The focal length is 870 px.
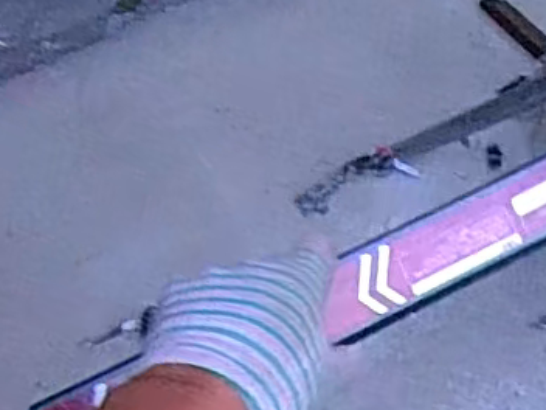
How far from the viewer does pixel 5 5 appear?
1341 millimetres

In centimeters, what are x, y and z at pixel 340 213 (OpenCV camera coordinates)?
(7.6, 1.0, 97.6)

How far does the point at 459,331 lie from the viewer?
0.854 meters

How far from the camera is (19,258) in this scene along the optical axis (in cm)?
100.9

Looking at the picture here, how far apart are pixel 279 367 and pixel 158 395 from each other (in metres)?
0.063

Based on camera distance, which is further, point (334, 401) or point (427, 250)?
point (334, 401)

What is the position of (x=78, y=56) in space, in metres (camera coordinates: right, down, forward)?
(-0.257, -0.198, 1.200)

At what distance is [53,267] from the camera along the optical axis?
982 mm

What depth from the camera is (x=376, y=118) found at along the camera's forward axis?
1.027 metres

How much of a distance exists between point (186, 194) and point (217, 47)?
22.8cm

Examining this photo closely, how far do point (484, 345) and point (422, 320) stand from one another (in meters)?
0.066

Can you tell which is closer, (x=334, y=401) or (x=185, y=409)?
(x=185, y=409)

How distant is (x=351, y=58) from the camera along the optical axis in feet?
3.525

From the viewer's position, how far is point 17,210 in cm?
104.5

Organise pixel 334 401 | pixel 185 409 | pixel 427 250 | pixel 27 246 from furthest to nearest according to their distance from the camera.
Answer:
pixel 27 246 > pixel 334 401 > pixel 427 250 > pixel 185 409

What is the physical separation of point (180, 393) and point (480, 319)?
511 millimetres

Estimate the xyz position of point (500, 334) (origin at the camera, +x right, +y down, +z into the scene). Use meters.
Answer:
(0.225, 0.129, 0.847)

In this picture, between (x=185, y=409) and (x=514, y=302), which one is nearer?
(x=185, y=409)

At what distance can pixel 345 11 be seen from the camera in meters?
1.125

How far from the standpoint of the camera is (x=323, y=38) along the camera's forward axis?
3.612 feet

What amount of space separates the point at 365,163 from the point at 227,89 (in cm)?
20.6

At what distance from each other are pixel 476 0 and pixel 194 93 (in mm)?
378

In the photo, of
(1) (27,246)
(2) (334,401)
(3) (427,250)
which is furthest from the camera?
(1) (27,246)
